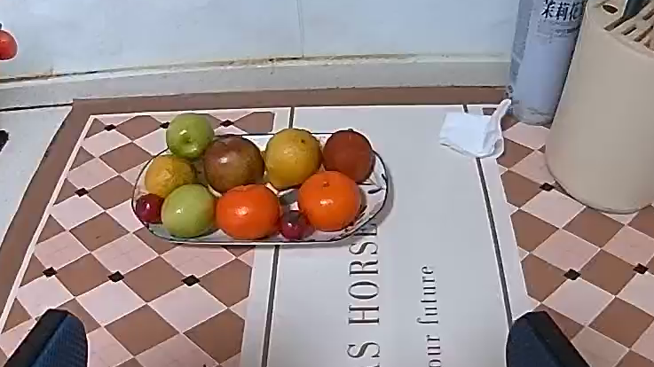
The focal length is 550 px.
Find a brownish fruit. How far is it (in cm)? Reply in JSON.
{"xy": [234, 162], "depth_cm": 57.0}
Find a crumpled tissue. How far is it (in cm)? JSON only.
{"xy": [474, 134], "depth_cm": 63.6}
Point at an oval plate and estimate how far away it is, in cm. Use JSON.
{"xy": [381, 193], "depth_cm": 56.7}
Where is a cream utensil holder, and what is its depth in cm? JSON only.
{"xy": [627, 116], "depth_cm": 46.1}
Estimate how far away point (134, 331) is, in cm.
49.8
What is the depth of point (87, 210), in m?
0.62
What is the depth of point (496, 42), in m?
0.68
